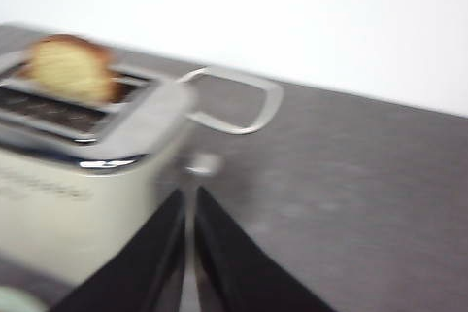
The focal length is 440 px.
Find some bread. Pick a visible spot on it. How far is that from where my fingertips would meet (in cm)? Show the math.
Where the fingertips would meet: pixel (190, 201), depth: about 12.3 cm
Bread: pixel (68, 65), depth: about 44.5 cm
Ahead = object depth - fingertip depth = 44.5 - 12.3 = 32.2 cm
Right of the fingertips: about -12.2 cm
Down from the fingertips: about -6.0 cm
Straight-line distance = sqrt(ahead^2 + right^2 + down^2) = sqrt(32.2^2 + (-12.2)^2 + (-6.0)^2) = 35.0 cm
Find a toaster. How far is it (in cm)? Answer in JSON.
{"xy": [47, 177], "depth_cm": 36.2}
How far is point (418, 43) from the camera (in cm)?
65.6
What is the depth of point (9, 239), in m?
0.445
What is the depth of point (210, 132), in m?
0.666
